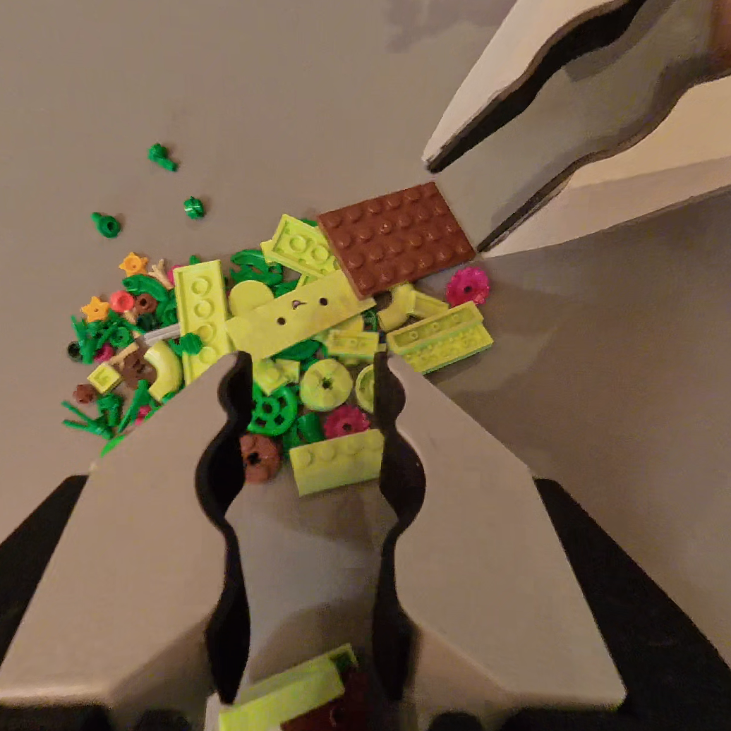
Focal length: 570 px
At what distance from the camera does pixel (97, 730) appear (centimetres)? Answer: 5.5 centimetres
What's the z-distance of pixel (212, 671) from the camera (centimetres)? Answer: 6.7 centimetres
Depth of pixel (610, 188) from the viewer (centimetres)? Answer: 13.5 centimetres
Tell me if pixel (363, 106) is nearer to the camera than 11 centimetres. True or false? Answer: false
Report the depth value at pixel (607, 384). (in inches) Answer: 7.9 inches
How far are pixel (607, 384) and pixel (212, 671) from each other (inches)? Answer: 6.7 inches
